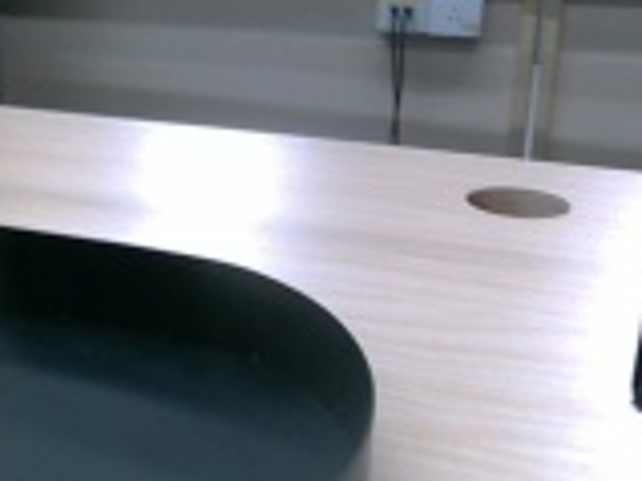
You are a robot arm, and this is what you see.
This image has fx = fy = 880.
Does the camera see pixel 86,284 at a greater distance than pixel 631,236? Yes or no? No
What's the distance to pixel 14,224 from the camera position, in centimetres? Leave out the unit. 40.4
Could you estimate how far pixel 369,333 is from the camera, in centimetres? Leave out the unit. 30.7
